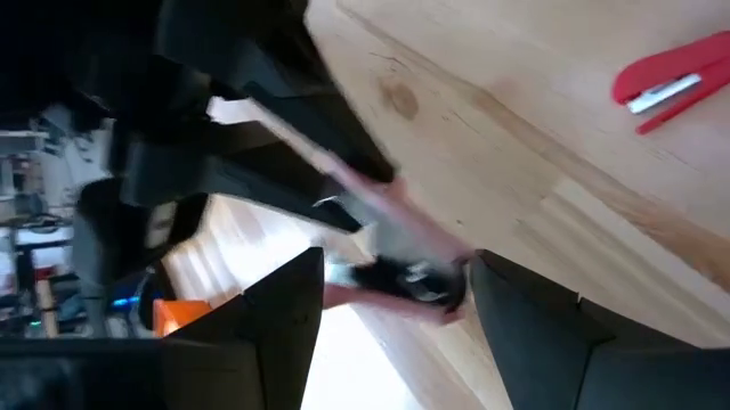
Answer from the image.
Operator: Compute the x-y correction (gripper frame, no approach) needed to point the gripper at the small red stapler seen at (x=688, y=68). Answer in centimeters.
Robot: Right: 10.4 cm, up: 5.8 cm.
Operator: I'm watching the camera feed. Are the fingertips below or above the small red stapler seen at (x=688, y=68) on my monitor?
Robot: Below.
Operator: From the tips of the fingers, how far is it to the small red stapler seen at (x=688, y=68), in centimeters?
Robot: About 12.6 cm.
